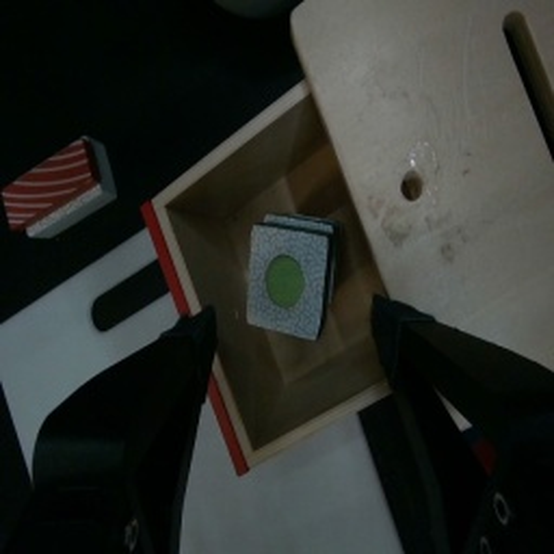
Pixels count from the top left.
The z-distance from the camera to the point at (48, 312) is 30.6 cm.
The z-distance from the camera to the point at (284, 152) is 22.1 cm.
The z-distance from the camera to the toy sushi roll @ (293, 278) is 16.9 cm.
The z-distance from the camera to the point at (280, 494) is 26.7 cm.
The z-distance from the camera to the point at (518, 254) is 14.0 cm.
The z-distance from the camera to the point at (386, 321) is 12.9 cm.
